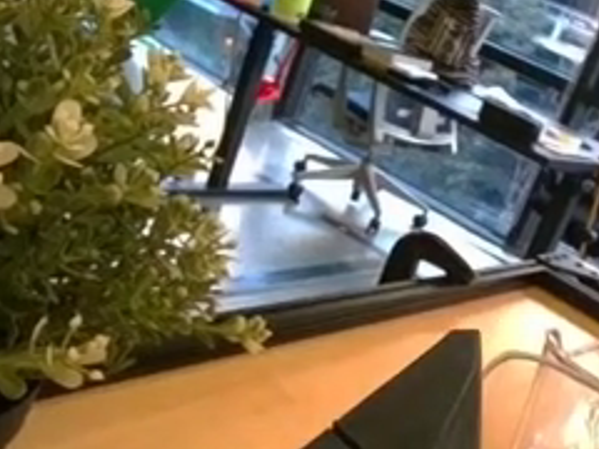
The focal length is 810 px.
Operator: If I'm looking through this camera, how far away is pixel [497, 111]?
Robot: 217.4 centimetres
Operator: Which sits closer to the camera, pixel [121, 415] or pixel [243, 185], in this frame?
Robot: pixel [121, 415]
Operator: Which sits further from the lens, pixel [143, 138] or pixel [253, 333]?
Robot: pixel [253, 333]
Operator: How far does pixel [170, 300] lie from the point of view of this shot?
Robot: 26.6 centimetres
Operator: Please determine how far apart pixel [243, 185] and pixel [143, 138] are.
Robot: 339.0 centimetres
